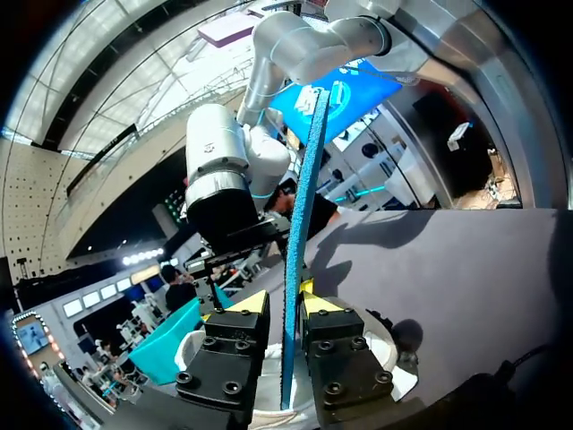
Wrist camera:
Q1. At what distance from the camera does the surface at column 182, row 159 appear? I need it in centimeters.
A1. 489.7 centimeters

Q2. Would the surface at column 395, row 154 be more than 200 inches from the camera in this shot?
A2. No

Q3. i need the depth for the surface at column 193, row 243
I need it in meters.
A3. 5.352 meters

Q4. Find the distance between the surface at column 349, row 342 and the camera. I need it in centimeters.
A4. 6.5 centimeters

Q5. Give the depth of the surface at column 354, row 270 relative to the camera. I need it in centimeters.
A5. 39.1 centimeters

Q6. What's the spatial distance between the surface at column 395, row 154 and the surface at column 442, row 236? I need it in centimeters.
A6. 242.4 centimeters

